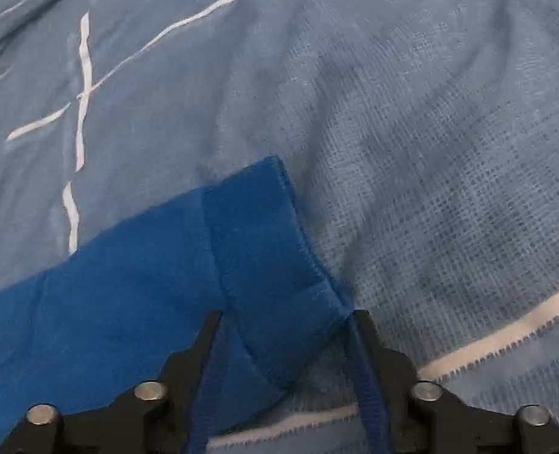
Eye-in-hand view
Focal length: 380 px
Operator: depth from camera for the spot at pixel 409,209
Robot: 12 cm.
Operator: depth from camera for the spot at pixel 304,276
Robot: 13 cm.
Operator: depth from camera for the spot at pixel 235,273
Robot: 14 cm.
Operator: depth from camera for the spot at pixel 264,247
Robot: 14 cm.
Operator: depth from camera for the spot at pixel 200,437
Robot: 8 cm.
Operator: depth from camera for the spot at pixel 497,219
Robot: 11 cm.
